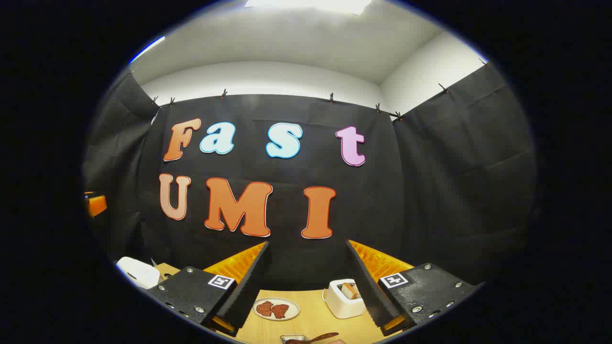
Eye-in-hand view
Depth to the spot at <258, 135>, please.
A. 80.2 centimetres
B. 21.7 centimetres
C. 51.8 centimetres
D. 33.5 centimetres
A.
Is the spot at <332, 78> set back farther from the camera than the spot at <417, 184>?
A. Yes
B. No
A.
Distance of the spot at <378, 71> from the lens?
A. 156.6 centimetres
B. 251.9 centimetres
A.
How far from the camera would you say the spot at <305, 264> is?
A. 68.7 centimetres
B. 100.6 centimetres
A.
